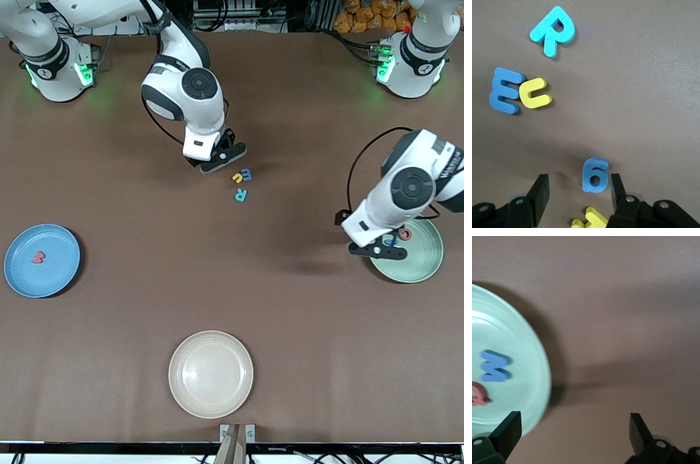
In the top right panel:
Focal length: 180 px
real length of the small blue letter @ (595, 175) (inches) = 1.3
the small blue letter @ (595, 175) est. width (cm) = 2.3
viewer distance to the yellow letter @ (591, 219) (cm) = 17.7
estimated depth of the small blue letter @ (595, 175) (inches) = 6.6
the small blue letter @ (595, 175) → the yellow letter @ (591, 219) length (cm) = 4.8
